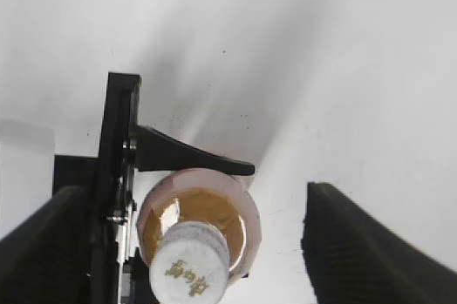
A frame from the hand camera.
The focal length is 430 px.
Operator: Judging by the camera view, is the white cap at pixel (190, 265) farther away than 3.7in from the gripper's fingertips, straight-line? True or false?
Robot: False.
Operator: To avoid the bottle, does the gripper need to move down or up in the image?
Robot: Up.
